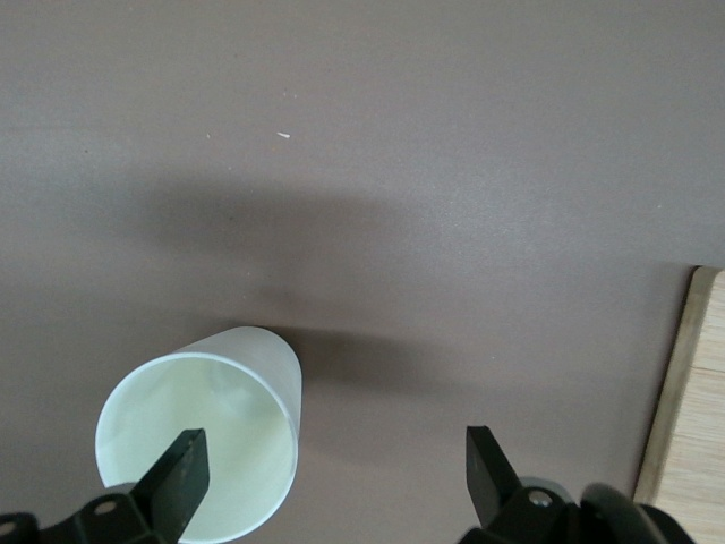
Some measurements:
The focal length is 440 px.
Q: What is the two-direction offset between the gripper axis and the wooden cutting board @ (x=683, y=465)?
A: The gripper should go 180 millimeters right and 49 millimeters down.
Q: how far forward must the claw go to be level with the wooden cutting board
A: Roughly 59 millimeters ahead of the tips.
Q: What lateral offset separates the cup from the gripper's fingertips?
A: Something like 61 millimeters left.
